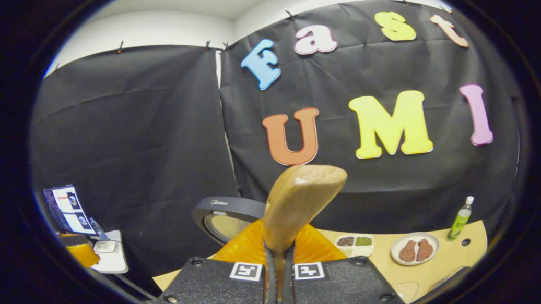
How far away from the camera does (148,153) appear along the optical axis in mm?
877

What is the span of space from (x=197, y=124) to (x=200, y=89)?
0.244 metres

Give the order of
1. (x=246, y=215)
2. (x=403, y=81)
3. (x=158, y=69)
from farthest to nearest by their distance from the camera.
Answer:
1. (x=158, y=69)
2. (x=403, y=81)
3. (x=246, y=215)

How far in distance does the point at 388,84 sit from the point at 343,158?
1.476 ft

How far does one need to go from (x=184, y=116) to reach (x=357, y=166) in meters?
1.009

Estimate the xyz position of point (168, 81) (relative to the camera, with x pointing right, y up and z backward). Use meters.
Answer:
(-0.713, 0.555, -0.912)

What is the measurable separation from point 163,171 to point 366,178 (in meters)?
1.196

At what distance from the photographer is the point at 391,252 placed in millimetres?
370

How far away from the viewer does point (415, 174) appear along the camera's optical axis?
1.664ft

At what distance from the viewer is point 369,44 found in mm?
540

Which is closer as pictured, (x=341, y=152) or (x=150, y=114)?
(x=341, y=152)

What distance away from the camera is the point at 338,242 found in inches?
21.66

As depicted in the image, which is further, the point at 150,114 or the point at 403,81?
the point at 150,114

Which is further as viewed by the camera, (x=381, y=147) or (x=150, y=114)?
(x=150, y=114)

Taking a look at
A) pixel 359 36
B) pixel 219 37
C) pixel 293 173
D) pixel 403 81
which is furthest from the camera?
pixel 219 37

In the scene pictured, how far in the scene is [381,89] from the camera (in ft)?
1.876

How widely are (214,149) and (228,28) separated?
60.83 inches

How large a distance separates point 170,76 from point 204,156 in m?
0.709

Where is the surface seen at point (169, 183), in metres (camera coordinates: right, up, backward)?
(-0.682, -0.240, -0.962)

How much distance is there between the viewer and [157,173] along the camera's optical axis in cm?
92.8

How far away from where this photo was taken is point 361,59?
1.937 ft

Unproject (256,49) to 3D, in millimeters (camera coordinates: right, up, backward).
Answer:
(-90, 719, -853)

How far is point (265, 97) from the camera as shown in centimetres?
89.3
